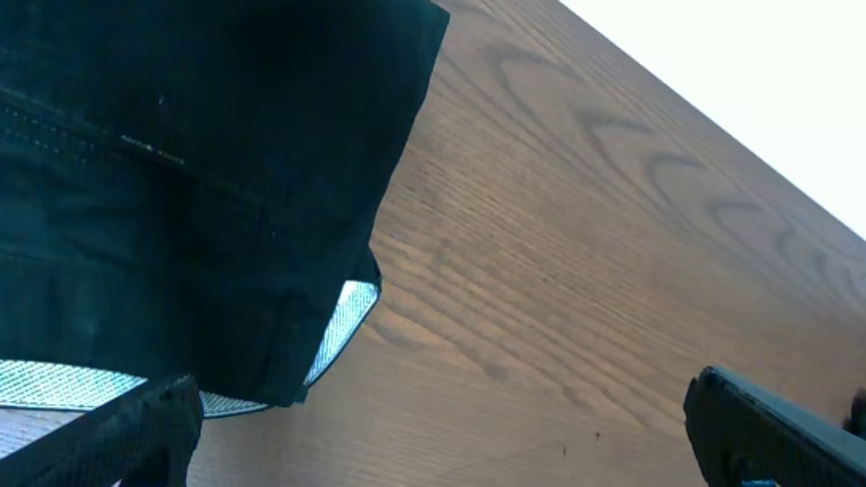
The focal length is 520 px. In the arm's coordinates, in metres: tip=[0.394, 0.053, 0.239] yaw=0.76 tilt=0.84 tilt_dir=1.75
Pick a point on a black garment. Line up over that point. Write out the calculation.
Black garment: pixel (182, 67)
Spot straight below the gripper: (244, 348)
Error right in the picture ≈ -0.043 m
Error up in the picture ≈ 0.128 m
Picture right, in the arm's axes = (cos(yaw), sin(yaw)) = (cos(0.76), sin(0.76)) = (0.725, 0.689)
Picture up, in the arm's axes = (-sin(yaw), cos(yaw)) = (-0.689, 0.725)
Move = error right × picture right + error up × picture up = -0.043 × (0.725, 0.689) + 0.128 × (-0.689, 0.725) = (-0.119, 0.063) m
New position = tip + move = (0.394, 0.053) + (-0.119, 0.063) = (0.275, 0.116) m
Length of the move = √((-0.119)² + 0.063²) = 0.135 m
Lined up to begin with (within 0.02 m)? 0.135 ≥ 0.02, so no
